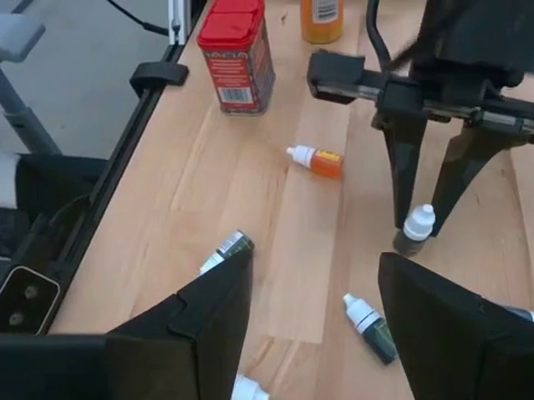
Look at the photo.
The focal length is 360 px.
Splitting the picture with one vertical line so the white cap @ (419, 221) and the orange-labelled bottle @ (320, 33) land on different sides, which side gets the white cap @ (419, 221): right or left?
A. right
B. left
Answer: A
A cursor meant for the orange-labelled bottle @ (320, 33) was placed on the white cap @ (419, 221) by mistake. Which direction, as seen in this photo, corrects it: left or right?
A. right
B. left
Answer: B
